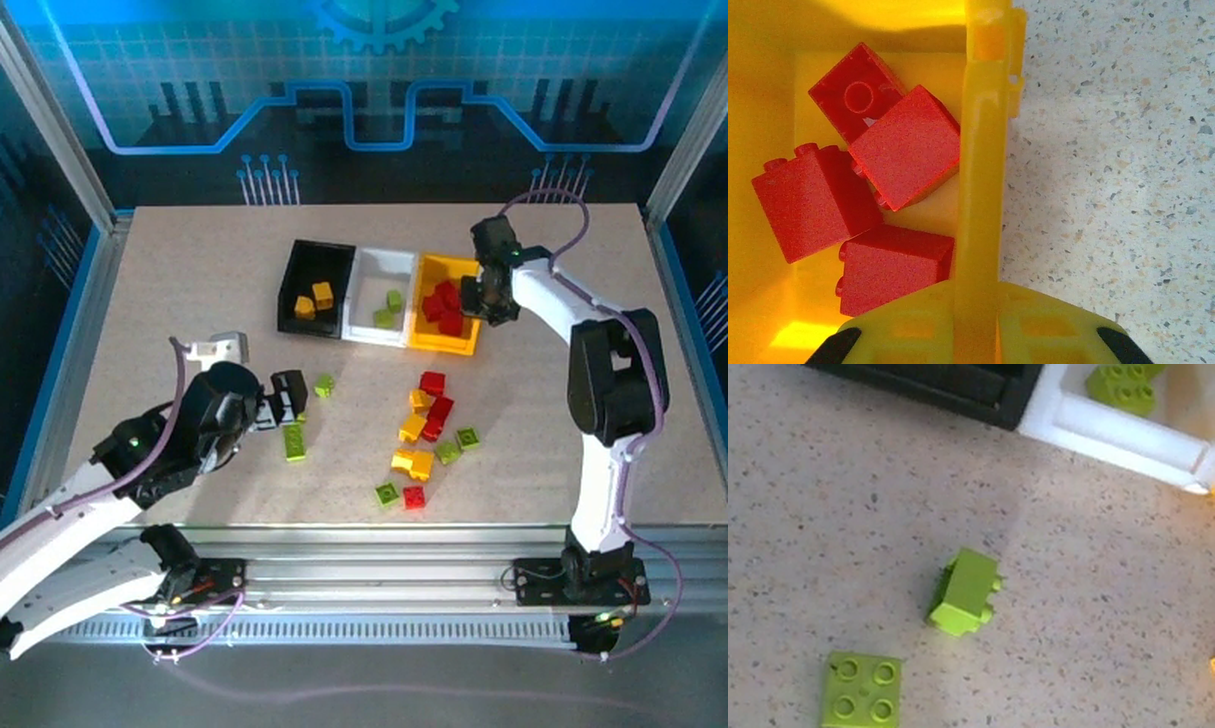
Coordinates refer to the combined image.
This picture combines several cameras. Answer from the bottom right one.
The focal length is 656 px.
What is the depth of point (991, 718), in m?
0.312
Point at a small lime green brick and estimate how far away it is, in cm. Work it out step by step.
Location: (967, 592)
Endpoints: (952, 635), (982, 555)
Apparent span = sqrt((982 - 952)**2 + (635 - 555)**2) = 85 px
Physical span ~ 4.1 cm
Depth = focal length * physical span / apparent span = 656 * 4.1 / 85 = 31.6 cm
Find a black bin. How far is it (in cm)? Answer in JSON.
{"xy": [933, 388], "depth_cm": 33.1}
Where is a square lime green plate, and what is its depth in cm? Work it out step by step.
Location: (861, 691)
Endpoints: (824, 690), (900, 696)
Apparent span = sqrt((900 - 824)**2 + (696 - 690)**2) = 76 px
Physical span ~ 3.2 cm
Depth = focal length * physical span / apparent span = 656 * 3.2 / 76 = 27.6 cm
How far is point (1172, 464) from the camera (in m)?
0.368
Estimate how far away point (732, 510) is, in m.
0.311
